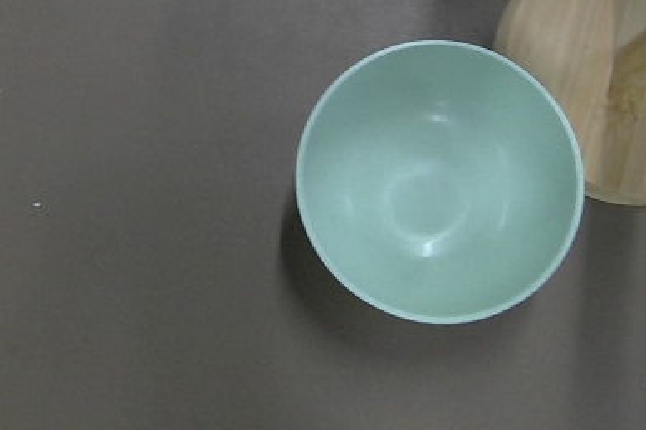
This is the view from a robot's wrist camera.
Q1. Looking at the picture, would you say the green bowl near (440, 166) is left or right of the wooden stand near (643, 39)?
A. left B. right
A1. A. left

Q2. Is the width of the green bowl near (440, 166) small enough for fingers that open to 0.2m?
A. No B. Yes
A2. B. Yes

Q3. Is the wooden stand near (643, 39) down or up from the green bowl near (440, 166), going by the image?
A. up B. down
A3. A. up

